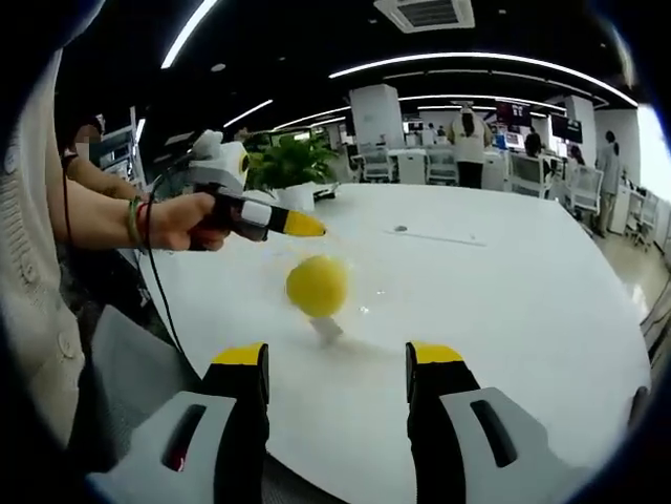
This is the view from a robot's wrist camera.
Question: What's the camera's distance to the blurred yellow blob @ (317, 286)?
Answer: 26.1 cm

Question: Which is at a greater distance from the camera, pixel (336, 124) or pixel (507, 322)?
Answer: pixel (336, 124)

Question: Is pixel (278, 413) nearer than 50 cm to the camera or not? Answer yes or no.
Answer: yes

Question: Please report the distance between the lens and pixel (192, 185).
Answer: 21.4 cm

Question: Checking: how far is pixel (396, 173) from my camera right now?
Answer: 322.7 cm

